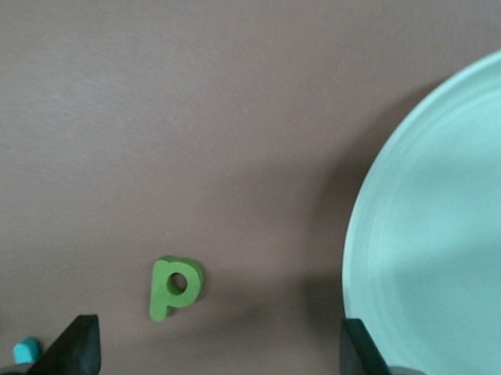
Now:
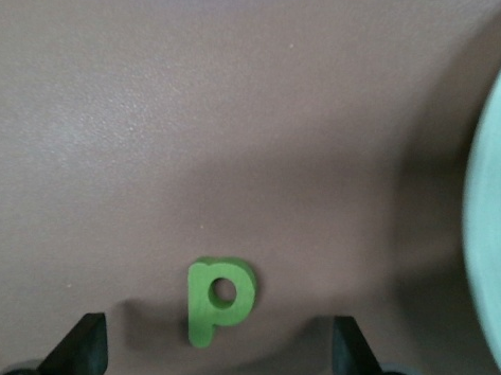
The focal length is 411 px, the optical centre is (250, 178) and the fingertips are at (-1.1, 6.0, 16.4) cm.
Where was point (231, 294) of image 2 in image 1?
[183, 285]
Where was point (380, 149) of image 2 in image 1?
[305, 189]
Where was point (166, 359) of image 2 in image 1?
[131, 327]
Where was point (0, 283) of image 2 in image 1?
[12, 259]
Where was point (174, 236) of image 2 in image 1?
[146, 239]
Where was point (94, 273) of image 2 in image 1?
[85, 259]
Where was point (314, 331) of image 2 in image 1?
[239, 316]
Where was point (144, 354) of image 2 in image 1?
[116, 322]
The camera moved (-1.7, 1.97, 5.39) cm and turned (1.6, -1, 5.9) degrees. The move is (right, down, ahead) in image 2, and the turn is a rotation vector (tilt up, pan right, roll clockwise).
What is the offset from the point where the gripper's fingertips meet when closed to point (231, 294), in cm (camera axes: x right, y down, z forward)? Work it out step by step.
Match in image 1: (183, 285)
Lens distortion: small
Without the rotation = (183, 285) rotated by (-1.6, 1, -5.9) degrees = (202, 303)
Disparity in x = 202 - 231 = -29 px
Pixels from centre = 202 - 250 = -48 px
Depth = (focal length × move right - pixels from centre × move ahead) / disparity = (411 × (-1.7) - (-48) × 5.39) / (-29) = (-698.7 - (-258.72)) / (-29) = -439.98 / (-29) = 15.2 cm
Right of the camera = (x - centre x) × depth / focal length = (231 - 250) × 15.2 / 411 = -0.7 cm
Down from the camera = (y - centre y) × depth / focal length = (294 - 178) × 15.2 / 411 = 4.3 cm
Offset = (right, down, depth) - fingertips = (-0.7, 4.3, 15.2) - (-1.1, 6.0, 16.4) = (0.4, -1.7, -1.2) cm
Would the fingertips close on that exact spot? maybe
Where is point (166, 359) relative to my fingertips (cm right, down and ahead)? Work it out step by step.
Match in image 1: (131, 327)
Lens distortion: small
Without the rotation = (131, 327) rotated by (-1.6, 1, -5.9) degrees = (154, 351)
Disparity in x = 154 - 166 = -12 px
Pixels from centre = 154 - 250 = -96 px
Depth = (focal length × move right - pixels from centre × move ahead) / disparity = (411 × (-1.7) - (-96) × 5.39) / (-12) = (-698.7 - (-517.44)) / (-12) = -181.26 / (-12) = 15.1 cm
Right of the camera = (x - centre x) × depth / focal length = (166 - 250) × 15.1 / 411 = -3.1 cm
Down from the camera = (y - centre y) × depth / focal length = (359 - 178) × 15.1 / 411 = 6.6 cm
Offset = (right, down, depth) - fingertips = (-3.1, 6.6, 15.1) - (-1.1, 6.0, 16.4) = (-2.0, 0.6, -1.3) cm
Would the fingertips close on that exact spot? maybe
